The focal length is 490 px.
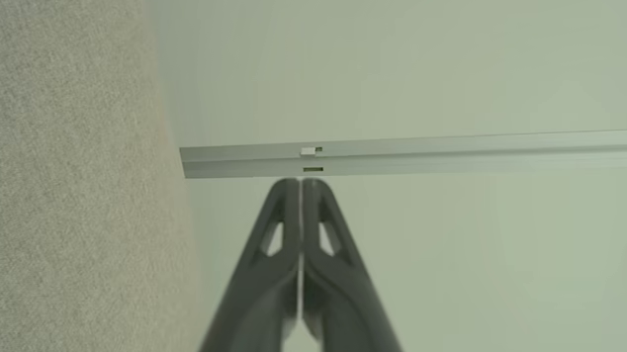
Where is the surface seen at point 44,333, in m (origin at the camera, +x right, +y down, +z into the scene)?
(-0.137, 0.080, 0.236)

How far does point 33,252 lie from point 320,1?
57.8 cm

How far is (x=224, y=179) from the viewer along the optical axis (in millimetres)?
862

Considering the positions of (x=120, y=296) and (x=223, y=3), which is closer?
(x=120, y=296)

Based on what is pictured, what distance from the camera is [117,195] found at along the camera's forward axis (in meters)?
0.320

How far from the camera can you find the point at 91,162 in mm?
286

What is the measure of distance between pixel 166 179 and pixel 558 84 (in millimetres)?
631

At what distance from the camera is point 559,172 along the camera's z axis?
33.39 inches

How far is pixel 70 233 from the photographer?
0.260 metres

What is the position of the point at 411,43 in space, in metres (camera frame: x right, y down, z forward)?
(0.149, -0.202, 0.732)

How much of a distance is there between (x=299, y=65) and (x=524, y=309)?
2.256 feet

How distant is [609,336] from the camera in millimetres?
1042

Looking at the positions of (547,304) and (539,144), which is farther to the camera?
(547,304)

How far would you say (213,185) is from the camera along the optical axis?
2.850 feet

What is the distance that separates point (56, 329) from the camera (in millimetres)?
246

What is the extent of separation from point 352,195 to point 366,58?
0.822 feet

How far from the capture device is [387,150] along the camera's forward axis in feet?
2.721

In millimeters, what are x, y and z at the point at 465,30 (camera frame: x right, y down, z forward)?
(225, -217, 721)

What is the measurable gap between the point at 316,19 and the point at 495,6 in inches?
10.20

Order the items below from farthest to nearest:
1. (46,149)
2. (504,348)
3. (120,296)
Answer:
(504,348)
(120,296)
(46,149)

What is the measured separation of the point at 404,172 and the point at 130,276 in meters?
0.595

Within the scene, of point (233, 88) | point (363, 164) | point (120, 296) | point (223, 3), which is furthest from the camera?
point (363, 164)

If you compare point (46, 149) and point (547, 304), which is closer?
point (46, 149)
